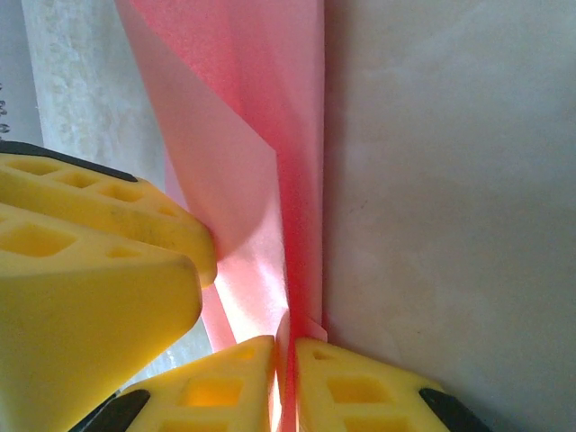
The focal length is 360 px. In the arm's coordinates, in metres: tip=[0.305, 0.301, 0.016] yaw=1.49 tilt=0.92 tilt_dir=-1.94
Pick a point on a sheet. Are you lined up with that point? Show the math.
Sheet: pixel (243, 134)
Where the gripper would land, going straight down: (290, 353)
Offset right in the image ≈ -0.014 m
Offset up in the image ≈ 0.056 m
Image right, in the arm's axes = (cos(yaw), sin(yaw)) = (cos(1.49), sin(1.49)) = (0.081, 0.997)
Image up, in the arm's axes = (-sin(yaw), cos(yaw)) = (-0.997, 0.081)
Move = offset right × image right + offset up × image up = -0.014 × (0.081, 0.997) + 0.056 × (-0.997, 0.081) = (-0.057, -0.009) m
New position = tip + move = (0.305, 0.301) + (-0.057, -0.009) = (0.248, 0.292) m
Distance to move = √((-0.057)² + (-0.009)²) = 0.058 m
Lined up (within 0.02 m)? 0.058 ≥ 0.02, so no
